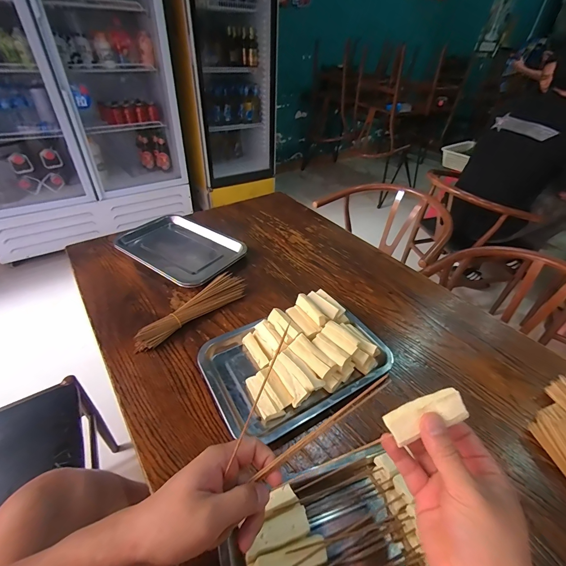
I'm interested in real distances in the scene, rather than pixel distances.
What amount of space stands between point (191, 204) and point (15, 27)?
1112mm

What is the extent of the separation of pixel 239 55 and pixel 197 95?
39.8 centimetres

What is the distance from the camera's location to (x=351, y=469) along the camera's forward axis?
40.2cm

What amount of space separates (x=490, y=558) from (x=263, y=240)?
2.440 feet

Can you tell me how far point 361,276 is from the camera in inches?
29.69

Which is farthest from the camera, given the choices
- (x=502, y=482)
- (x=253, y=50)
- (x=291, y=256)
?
(x=253, y=50)

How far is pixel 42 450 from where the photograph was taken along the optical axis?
724mm

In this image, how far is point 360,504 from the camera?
38.0cm

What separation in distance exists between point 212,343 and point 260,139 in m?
2.011

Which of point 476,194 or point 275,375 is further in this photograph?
point 476,194

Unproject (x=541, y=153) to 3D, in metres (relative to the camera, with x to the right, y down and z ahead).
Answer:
(1.069, -0.534, 1.252)

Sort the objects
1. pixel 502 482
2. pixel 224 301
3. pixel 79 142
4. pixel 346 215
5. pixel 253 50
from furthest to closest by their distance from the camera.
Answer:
pixel 253 50, pixel 79 142, pixel 346 215, pixel 224 301, pixel 502 482

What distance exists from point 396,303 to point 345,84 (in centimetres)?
234.2

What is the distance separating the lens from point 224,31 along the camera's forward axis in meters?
1.865

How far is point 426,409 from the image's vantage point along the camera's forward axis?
0.886 feet

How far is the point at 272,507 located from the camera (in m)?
0.352

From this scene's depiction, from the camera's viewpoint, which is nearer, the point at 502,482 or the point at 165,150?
the point at 502,482

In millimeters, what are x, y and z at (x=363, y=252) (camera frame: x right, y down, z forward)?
(224, -86, 847)

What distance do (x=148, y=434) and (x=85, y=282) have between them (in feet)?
1.342

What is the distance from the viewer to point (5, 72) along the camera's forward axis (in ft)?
4.303

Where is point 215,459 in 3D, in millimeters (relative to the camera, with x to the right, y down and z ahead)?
(-63, 164, 281)

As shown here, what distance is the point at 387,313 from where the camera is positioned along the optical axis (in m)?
0.651
